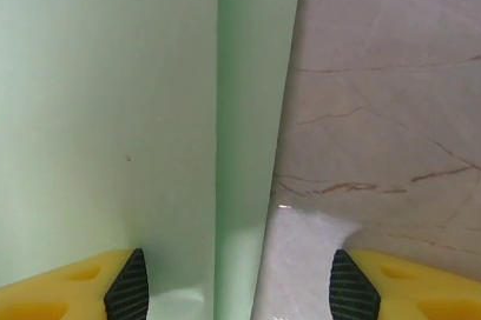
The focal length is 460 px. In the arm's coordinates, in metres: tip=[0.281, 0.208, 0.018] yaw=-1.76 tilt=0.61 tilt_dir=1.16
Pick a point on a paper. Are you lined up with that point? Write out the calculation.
Paper: pixel (96, 139)
Going straight down, the gripper lands at: (267, 244)
Offset right in the image ≈ -0.036 m
Offset up in the image ≈ 0.022 m
Image right, in the arm's axes = (cos(yaw), sin(yaw)) = (cos(-1.76), sin(-1.76)) = (-0.188, -0.982)
Image up, in the arm's axes = (-sin(yaw), cos(yaw)) = (0.982, -0.188)
Move = offset right × image right + offset up × image up = -0.036 × (-0.188, -0.982) + 0.022 × (0.982, -0.188) = (0.028, 0.031) m
Target = tip + move = (0.281, 0.208) + (0.028, 0.031) = (0.309, 0.239) m
Distance to move = √(0.028² + 0.031²) = 0.042 m
Lined up (within 0.02 m)? 0.042 ≥ 0.02, so no
